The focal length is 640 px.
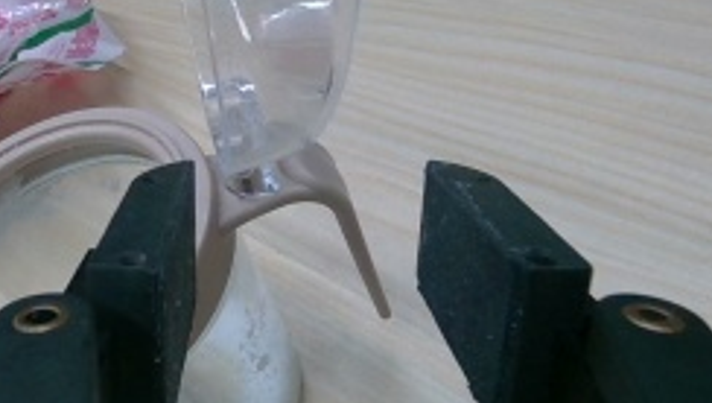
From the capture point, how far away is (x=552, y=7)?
0.985 feet

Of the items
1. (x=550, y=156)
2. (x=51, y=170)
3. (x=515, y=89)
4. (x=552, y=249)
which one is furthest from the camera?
(x=515, y=89)

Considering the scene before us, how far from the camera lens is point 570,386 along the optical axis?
0.081m

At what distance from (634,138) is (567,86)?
0.036 metres

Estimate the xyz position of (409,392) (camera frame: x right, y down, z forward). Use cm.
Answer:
(1.5, 5.7, 19.6)

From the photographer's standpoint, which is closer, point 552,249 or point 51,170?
point 552,249

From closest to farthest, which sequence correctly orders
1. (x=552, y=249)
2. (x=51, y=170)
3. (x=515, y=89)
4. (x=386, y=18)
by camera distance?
(x=552, y=249)
(x=51, y=170)
(x=515, y=89)
(x=386, y=18)

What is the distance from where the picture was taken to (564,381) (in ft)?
0.266

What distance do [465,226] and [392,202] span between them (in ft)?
0.497

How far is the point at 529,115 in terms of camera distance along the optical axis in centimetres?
26.0

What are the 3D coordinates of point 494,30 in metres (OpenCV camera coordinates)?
(0.061, -0.077, 0.296)

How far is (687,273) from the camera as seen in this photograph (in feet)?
0.687

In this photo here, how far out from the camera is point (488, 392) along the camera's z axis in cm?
8.4

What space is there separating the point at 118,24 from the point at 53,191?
23.0 cm

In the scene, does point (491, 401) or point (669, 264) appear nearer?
point (491, 401)

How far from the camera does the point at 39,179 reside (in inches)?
6.16

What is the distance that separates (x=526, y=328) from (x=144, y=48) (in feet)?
1.009

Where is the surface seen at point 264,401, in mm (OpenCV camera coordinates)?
(-27, 58, 186)

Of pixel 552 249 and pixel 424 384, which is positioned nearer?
pixel 552 249

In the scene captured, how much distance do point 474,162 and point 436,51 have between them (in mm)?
70

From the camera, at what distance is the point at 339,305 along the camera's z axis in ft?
0.714

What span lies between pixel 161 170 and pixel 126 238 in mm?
25

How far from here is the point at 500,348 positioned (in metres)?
0.081
